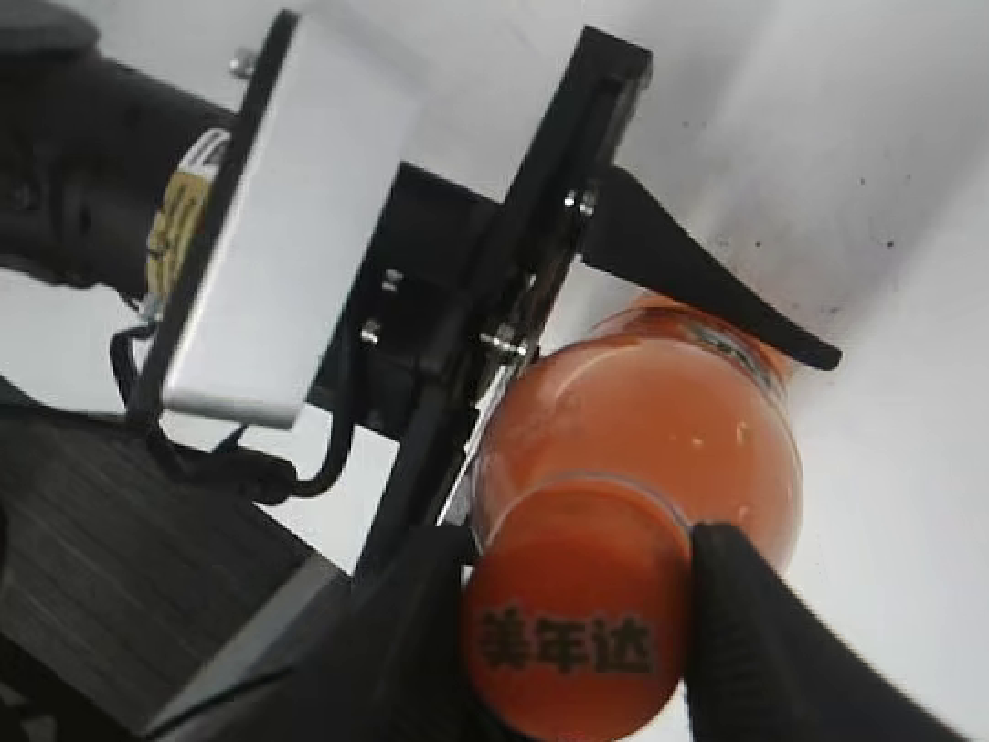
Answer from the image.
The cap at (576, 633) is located 1.8 centimeters from the end effector's fingertips.
